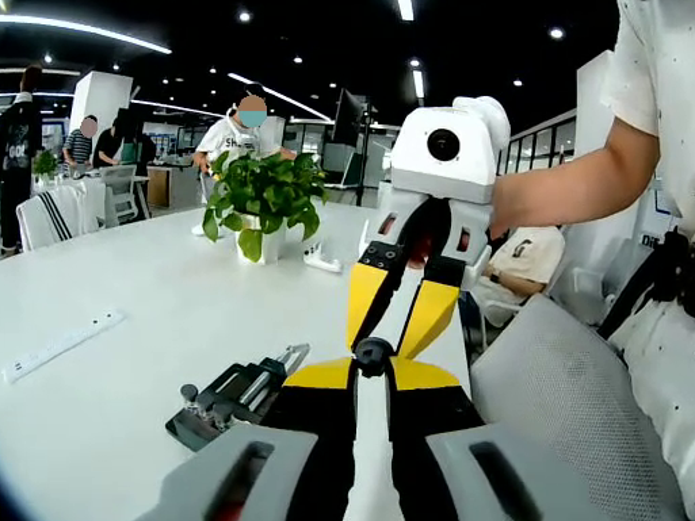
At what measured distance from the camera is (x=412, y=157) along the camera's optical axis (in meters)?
0.193

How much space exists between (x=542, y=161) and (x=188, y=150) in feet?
21.580

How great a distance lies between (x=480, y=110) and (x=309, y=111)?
5550 mm

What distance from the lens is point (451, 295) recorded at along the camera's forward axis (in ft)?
0.471

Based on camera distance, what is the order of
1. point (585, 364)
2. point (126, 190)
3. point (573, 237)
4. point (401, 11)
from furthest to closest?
point (126, 190)
point (573, 237)
point (401, 11)
point (585, 364)

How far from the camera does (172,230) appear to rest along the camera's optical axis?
91.6 cm

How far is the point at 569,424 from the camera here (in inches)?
7.73

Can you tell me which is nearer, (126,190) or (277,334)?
(277,334)

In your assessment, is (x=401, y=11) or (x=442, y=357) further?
(x=401, y=11)

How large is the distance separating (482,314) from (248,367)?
988 millimetres

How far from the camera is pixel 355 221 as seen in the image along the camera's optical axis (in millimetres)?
1357

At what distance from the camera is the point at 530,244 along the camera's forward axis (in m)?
1.057

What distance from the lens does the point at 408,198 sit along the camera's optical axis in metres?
0.211

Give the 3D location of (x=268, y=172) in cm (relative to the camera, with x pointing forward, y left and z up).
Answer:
(66.4, 19.6, 21.4)

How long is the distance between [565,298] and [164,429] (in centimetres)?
203.6

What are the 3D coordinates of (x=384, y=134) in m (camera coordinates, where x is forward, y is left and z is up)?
(4.926, -0.667, 2.339)

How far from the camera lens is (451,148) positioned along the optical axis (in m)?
0.175

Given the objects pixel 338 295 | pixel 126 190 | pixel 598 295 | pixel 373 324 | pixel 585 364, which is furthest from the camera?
pixel 126 190

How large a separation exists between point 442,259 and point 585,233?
7.775ft

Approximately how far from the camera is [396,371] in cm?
10.0

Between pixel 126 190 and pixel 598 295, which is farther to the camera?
pixel 126 190

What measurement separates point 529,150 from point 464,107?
5.154 m

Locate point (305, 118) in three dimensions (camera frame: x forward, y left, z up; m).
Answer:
(5.213, 0.879, 2.842)
